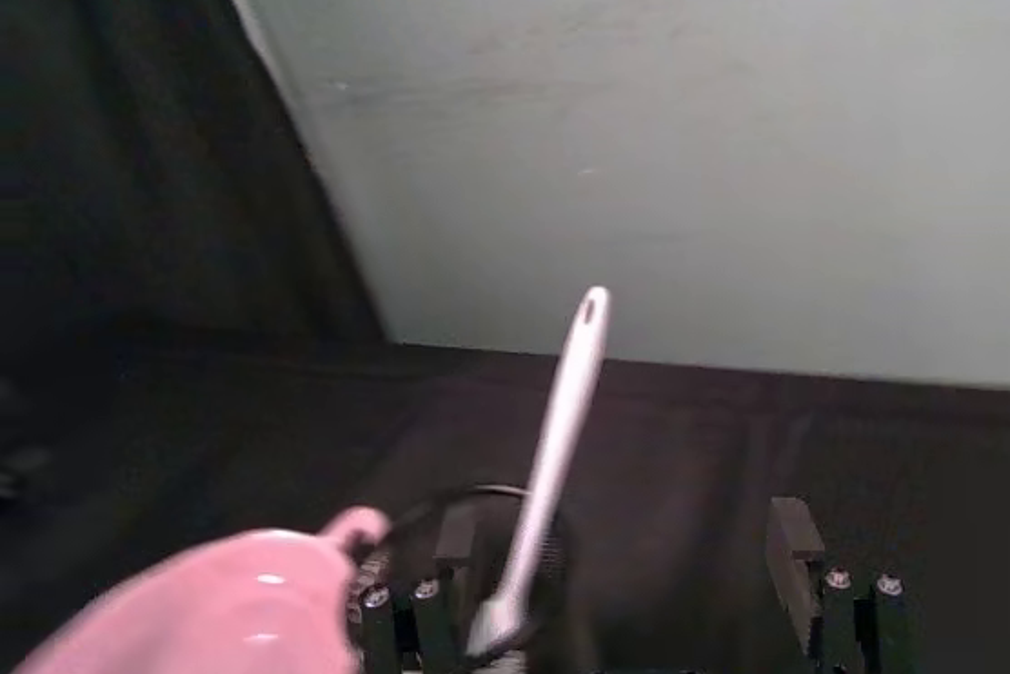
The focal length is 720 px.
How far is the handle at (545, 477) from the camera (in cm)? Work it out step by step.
Real span: about 13.3 cm
Opposite edges: (510, 599), (602, 287)
Apparent span = sqrt((602 - 510)^2 + (599 - 287)^2) = 325 px
Distance = focal length * real span / apparent span = 720 * 13.3 / 325 = 29.5 cm
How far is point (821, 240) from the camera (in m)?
0.750
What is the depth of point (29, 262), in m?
0.826
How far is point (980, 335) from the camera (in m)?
0.735
